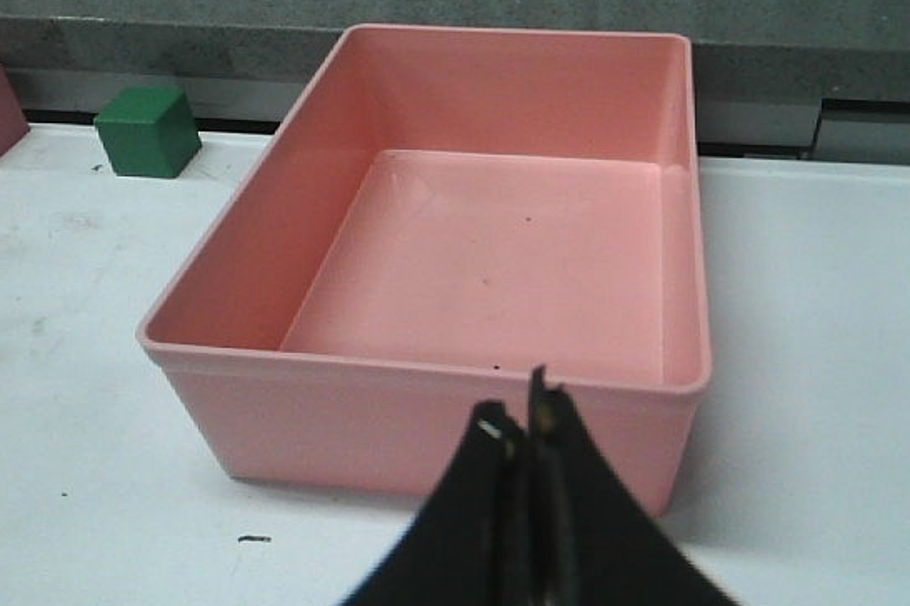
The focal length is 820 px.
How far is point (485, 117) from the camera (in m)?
0.605
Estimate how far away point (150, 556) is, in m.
0.383
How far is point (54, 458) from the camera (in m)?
0.428
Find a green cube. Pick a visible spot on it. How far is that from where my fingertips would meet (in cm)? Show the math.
Where the fingertips would meet: at (530, 462), depth ≈ 11.7 cm
Green cube: at (150, 132), depth ≈ 59.3 cm
Ahead = object depth − fingertip depth = 59.3 − 11.7 = 47.6 cm
Right of the fingertips ≈ -26.0 cm
Down from the fingertips ≈ -10.7 cm
Distance = √(ahead² + right² + down²) = √(47.6² + (-26.0)² + (-10.7)²) = 55.3 cm
